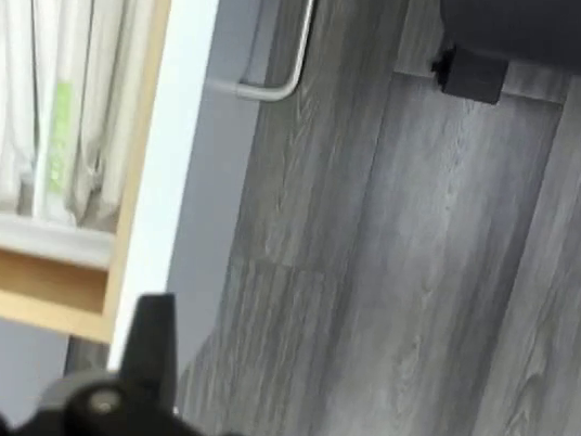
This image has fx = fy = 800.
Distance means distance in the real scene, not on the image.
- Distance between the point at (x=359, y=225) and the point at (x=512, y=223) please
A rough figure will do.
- ~21 cm
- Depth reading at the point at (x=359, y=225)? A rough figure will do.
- ~115 cm
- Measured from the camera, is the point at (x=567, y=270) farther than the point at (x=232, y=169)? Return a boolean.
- true
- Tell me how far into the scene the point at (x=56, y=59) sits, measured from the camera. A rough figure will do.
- ~38 cm
